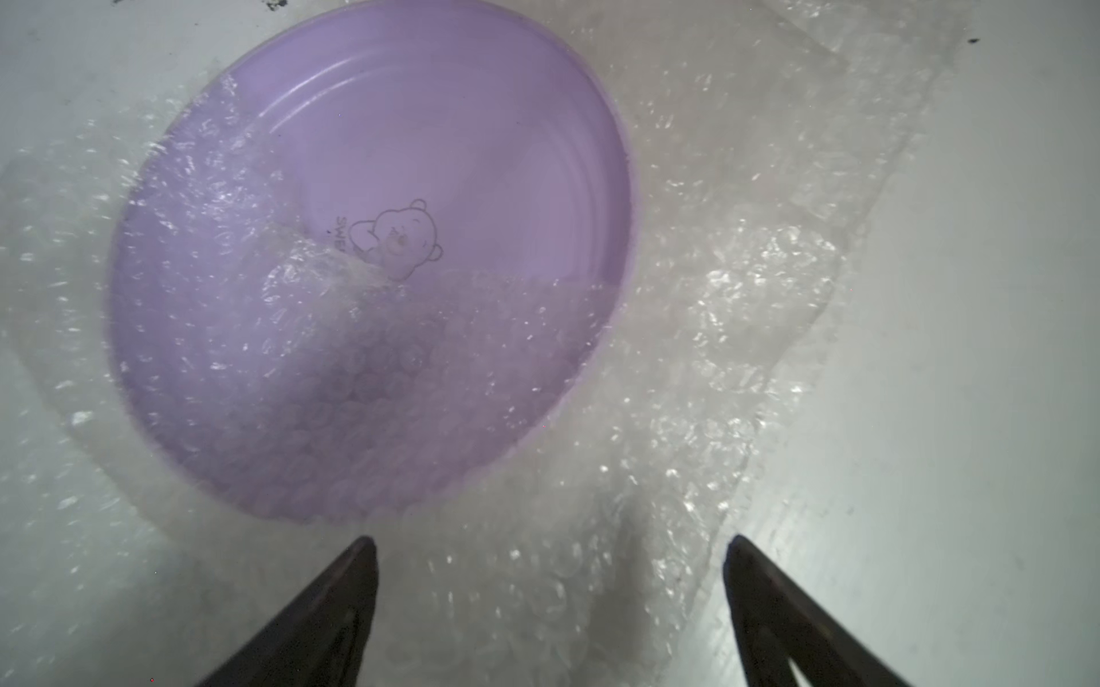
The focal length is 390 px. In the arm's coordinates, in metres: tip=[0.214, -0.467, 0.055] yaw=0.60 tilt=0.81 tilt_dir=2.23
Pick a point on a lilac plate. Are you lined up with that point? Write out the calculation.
Lilac plate: pixel (428, 149)
Spot straight below the gripper: (555, 534)
Gap right in the image ≈ -0.057 m
Gap up in the image ≈ 0.153 m
Image right, in the arm's axes = (cos(yaw), sin(yaw)) = (cos(0.60), sin(0.60)) = (0.825, 0.565)
Image up, in the arm's axes = (-sin(yaw), cos(yaw)) = (-0.565, 0.825)
Move = gap right × image right + gap up × image up = -0.057 × (0.825, 0.565) + 0.153 × (-0.565, 0.825) = (-0.133, 0.094) m
New position = tip + move = (0.214, -0.467) + (-0.133, 0.094) = (0.081, -0.373) m
Distance to move = √((-0.133)² + 0.094²) = 0.163 m
Lined up (within 0.02 m)? 0.163 ≥ 0.02, so no
